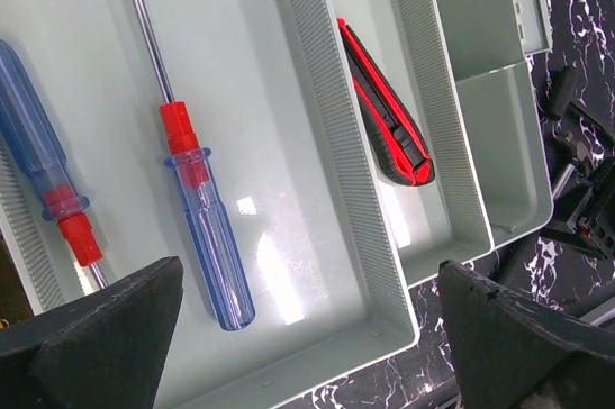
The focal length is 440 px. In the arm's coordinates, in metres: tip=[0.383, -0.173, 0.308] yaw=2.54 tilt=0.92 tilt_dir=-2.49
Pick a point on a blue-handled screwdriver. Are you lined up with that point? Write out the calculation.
Blue-handled screwdriver: at (205, 211)
Going straight down, the gripper lands at: (239, 243)
Offset right in the image ≈ -0.021 m
Offset up in the image ≈ 0.018 m
Image right, in the arm's axes = (cos(yaw), sin(yaw)) = (cos(2.54), sin(2.54)) = (-0.824, 0.566)
Image up, in the arm's axes = (-sin(yaw), cos(yaw)) = (-0.566, -0.824)
Move = offset right · image right + offset up · image up = -0.021 · (-0.824, 0.566) + 0.018 · (-0.566, -0.824) = (0.007, -0.027) m
Target = tip + move = (0.383, -0.173) + (0.007, -0.027) = (0.390, -0.200) m
Distance to move = √(0.007² + (-0.027)²) = 0.028 m
Lined up (within 0.02 m)? 0.028 ≥ 0.02, so no
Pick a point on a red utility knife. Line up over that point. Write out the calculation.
Red utility knife: at (403, 153)
Going straight down, the gripper lands at: (239, 243)
Offset right in the image ≈ 0.136 m
Offset up in the image ≈ 0.063 m
Image right, in the arm's axes = (cos(yaw), sin(yaw)) = (cos(2.54), sin(2.54)) = (-0.824, 0.566)
Image up, in the arm's axes = (-sin(yaw), cos(yaw)) = (-0.566, -0.824)
Move = offset right · image right + offset up · image up = 0.136 · (-0.824, 0.566) + 0.063 · (-0.566, -0.824) = (-0.148, 0.025) m
Target = tip + move = (0.383, -0.173) + (-0.148, 0.025) = (0.235, -0.148) m
Distance to move = √((-0.148)² + 0.025²) = 0.150 m
Lined up already (within 0.02 m)? 0.150 ≥ 0.02, so no
